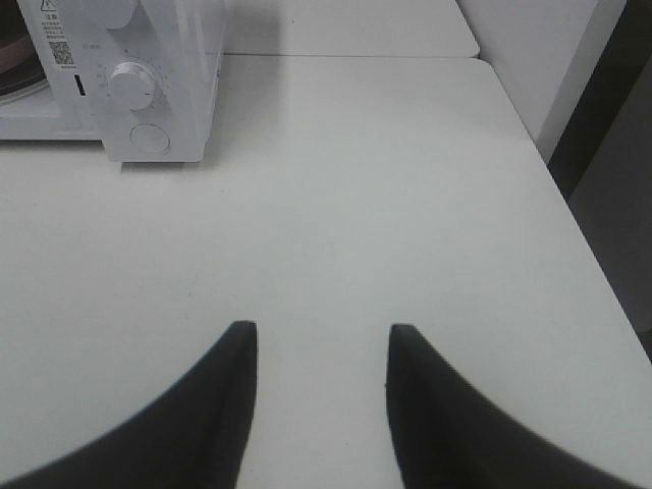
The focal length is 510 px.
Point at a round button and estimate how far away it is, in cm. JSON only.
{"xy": [150, 138], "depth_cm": 49.0}
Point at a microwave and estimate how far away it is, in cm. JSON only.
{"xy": [120, 73], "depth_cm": 42.5}
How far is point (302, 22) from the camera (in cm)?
74.3
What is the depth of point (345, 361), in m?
0.39
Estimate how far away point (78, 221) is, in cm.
47.5
